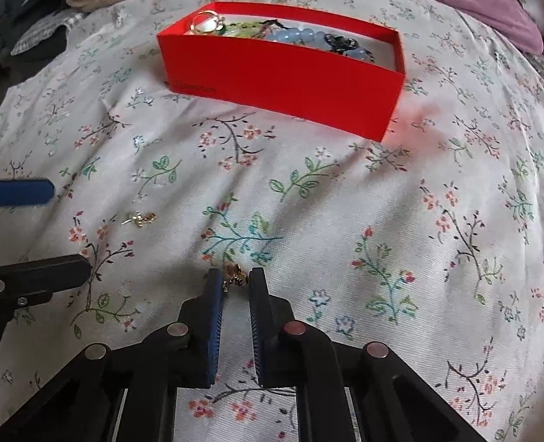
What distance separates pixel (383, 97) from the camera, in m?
about 0.146m
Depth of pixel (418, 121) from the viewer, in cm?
about 18.6cm
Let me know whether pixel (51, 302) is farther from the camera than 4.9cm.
yes
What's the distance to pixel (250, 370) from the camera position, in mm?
about 103mm
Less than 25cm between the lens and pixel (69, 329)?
yes
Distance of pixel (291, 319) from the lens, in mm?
about 91mm
